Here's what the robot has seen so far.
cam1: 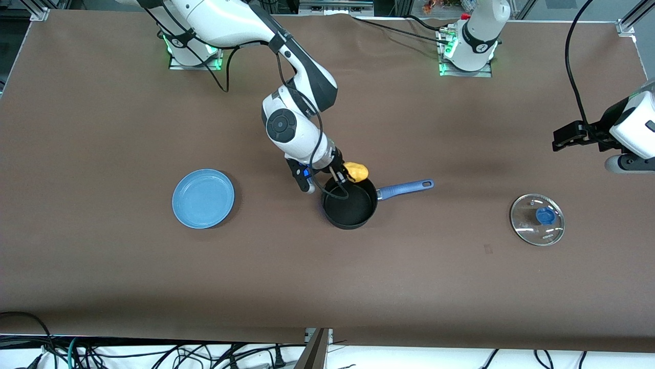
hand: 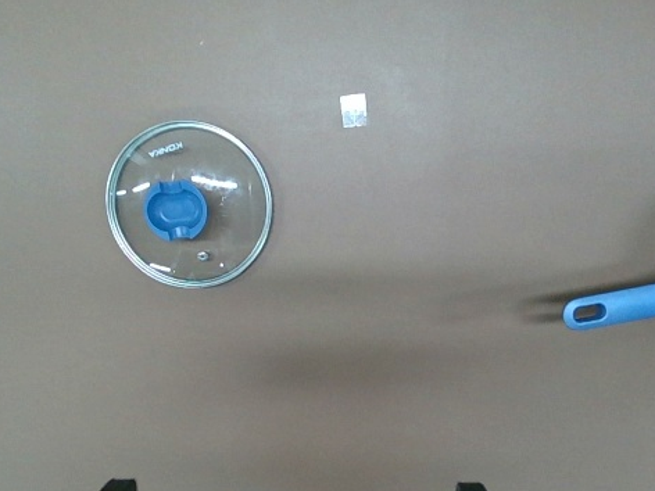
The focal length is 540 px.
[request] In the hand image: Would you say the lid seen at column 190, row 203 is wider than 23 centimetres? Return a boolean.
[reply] false
